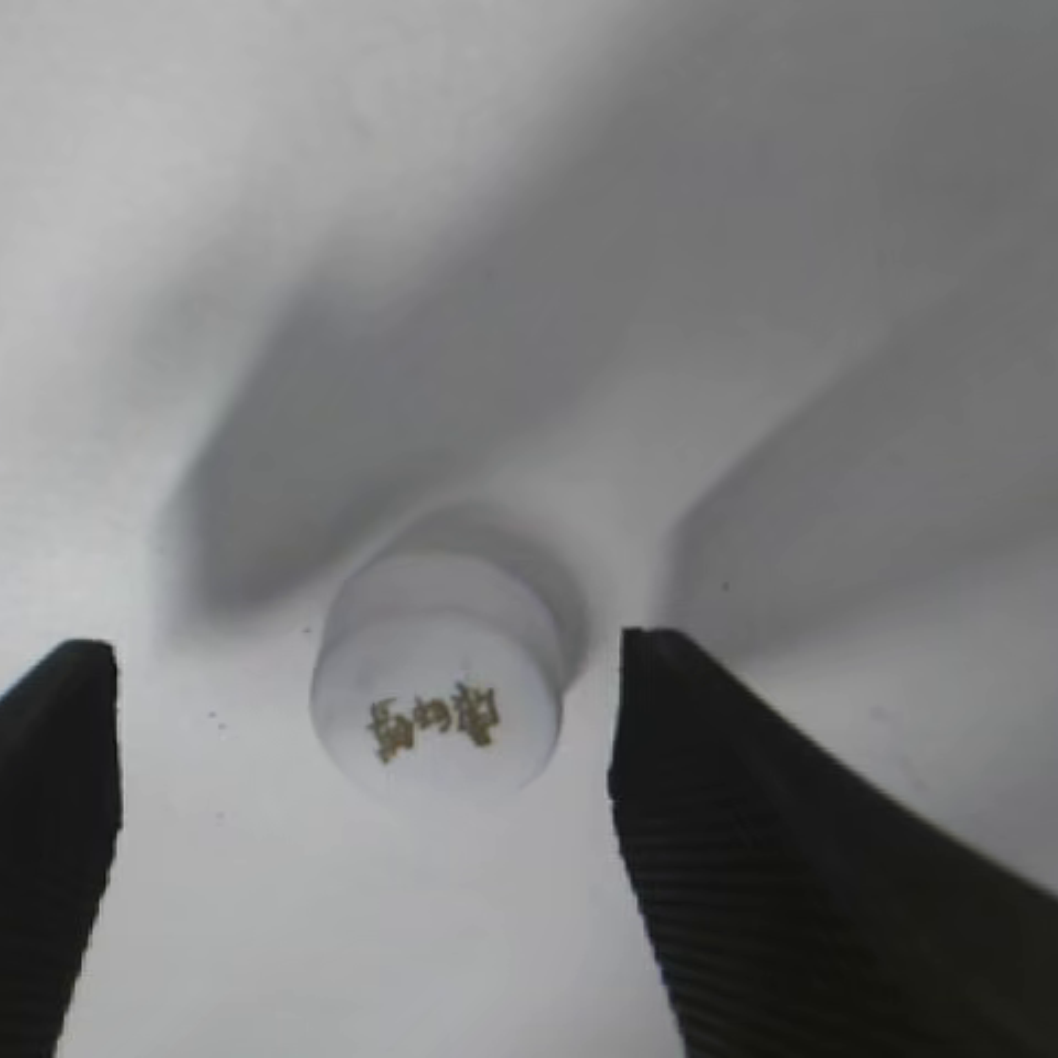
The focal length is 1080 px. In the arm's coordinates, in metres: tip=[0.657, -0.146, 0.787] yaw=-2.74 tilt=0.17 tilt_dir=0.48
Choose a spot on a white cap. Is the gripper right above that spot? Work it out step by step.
White cap: at (439, 710)
Going straight down, the gripper lands at: (369, 716)
Gap right in the image ≈ 0.009 m
Gap up in the image ≈ 0.010 m
Image right, in the arm's axes = (cos(yaw), sin(yaw)) = (cos(-2.74), sin(-2.74)) = (-0.920, -0.391)
Image up, in the arm's axes = (-sin(yaw), cos(yaw)) = (0.391, -0.920)
Move = gap right × image right + gap up × image up = 0.009 × (-0.920, -0.391) + 0.010 × (0.391, -0.920) = (-0.004, -0.013) m
Goal = tip + move = (0.657, -0.146) + (-0.004, -0.013) = (0.653, -0.159) m
Distance to move = √((-0.004)² + (-0.013)²) = 0.014 m
Lined up (within 0.02 m)? 0.014 < 0.02, so yes
